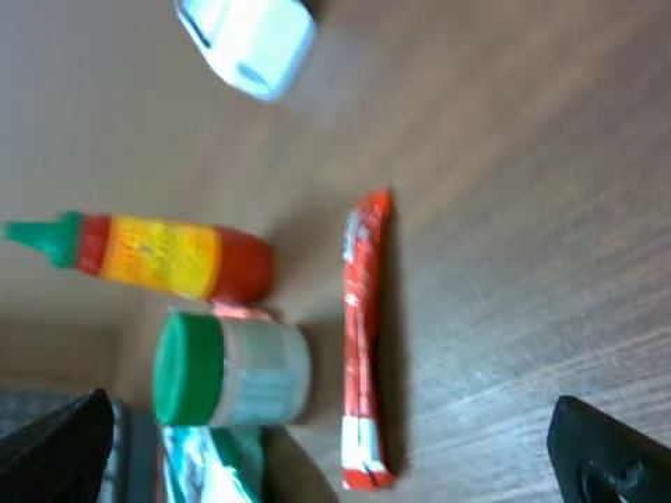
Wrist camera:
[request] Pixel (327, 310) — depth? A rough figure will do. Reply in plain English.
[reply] The depth is 29 centimeters.
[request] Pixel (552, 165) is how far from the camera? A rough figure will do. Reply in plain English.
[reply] Roughly 17 centimeters.
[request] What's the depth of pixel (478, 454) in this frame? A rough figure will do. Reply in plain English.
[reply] Somewhere near 18 centimeters.
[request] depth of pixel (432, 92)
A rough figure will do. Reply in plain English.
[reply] The depth is 24 centimeters.
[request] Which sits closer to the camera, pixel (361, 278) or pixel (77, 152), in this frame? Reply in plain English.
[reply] pixel (361, 278)
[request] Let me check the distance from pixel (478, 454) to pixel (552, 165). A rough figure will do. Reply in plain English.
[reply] Straight line: 12 centimeters.
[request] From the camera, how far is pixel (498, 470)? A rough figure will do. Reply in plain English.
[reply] Maybe 17 centimeters.
